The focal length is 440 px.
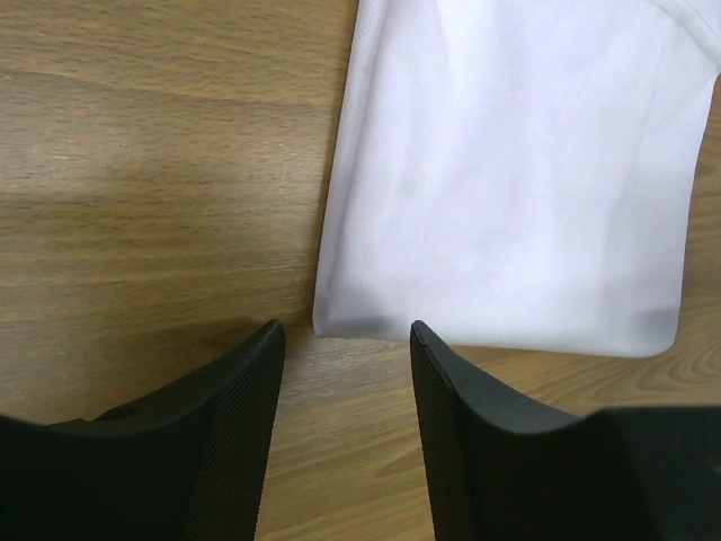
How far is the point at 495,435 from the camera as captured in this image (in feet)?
0.18

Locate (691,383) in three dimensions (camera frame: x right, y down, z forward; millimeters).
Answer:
(234, 77, 311)

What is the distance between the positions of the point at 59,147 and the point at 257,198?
5.7 cm

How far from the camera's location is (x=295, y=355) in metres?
0.16

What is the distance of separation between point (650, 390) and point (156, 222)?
12.13 inches

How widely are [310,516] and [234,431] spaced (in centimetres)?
10.6

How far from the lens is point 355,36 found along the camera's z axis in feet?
0.50

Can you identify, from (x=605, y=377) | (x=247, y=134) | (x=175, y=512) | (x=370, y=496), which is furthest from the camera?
(x=605, y=377)

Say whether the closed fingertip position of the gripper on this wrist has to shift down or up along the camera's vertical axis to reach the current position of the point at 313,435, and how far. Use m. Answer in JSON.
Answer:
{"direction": "down", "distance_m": 0.044}

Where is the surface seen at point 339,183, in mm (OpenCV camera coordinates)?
(-8, -33, 156)

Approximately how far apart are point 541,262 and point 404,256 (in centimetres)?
5.8

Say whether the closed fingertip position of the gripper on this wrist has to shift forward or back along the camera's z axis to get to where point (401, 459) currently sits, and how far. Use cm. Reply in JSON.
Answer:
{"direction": "forward", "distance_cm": 4.5}

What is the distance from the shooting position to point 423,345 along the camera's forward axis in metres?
0.12

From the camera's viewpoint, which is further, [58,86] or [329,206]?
[329,206]

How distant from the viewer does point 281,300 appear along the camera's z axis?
0.16 metres

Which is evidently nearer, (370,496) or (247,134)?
(247,134)

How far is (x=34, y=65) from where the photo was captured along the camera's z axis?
0.12 meters

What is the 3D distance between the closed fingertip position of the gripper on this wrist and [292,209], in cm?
4.6

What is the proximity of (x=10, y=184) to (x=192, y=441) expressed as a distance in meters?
0.10

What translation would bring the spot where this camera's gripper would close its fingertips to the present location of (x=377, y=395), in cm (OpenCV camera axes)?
(1.2, 3.1, 3.4)

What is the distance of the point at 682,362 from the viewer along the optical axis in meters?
0.30

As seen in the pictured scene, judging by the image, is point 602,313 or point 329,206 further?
point 602,313

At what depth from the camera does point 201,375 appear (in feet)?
0.32

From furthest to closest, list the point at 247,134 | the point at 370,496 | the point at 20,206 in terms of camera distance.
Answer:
the point at 370,496
the point at 247,134
the point at 20,206

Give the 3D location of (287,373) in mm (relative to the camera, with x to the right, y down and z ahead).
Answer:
(-28, 36, 163)

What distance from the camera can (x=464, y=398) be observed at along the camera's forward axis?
82 millimetres

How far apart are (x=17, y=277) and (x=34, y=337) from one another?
0.057 feet
